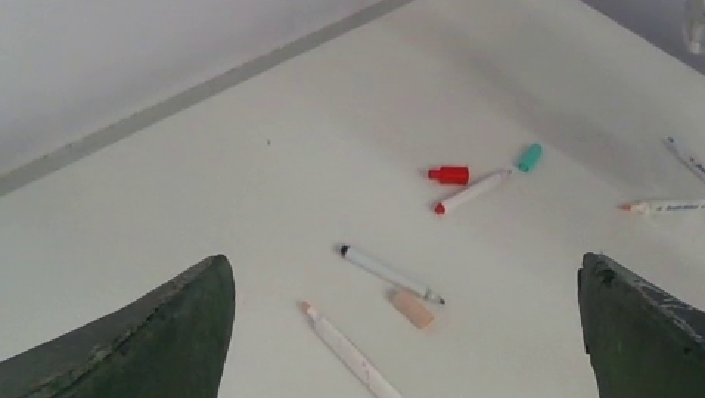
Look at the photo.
How far is the point at (86, 14) from me, looking through this camera? Roughly is fine.
The distance between the lens and the point at (86, 14) is 47 cm.

How far is the point at (269, 146) from me, looking through this camera? Roughly is fine.
The distance between the lens and the point at (269, 146) is 55 cm.

How far is the point at (24, 111) from me, looking through this camera? Roughly is fine.
The distance between the lens and the point at (24, 111) is 48 cm.

How far is the point at (140, 252) from me, looking through this camera? Roughly is fine.
The distance between the lens and the point at (140, 252) is 47 cm.

How far is the point at (580, 245) from me, looking through this camera? Roughly is fine.
The distance between the lens and the point at (580, 245) is 51 cm.

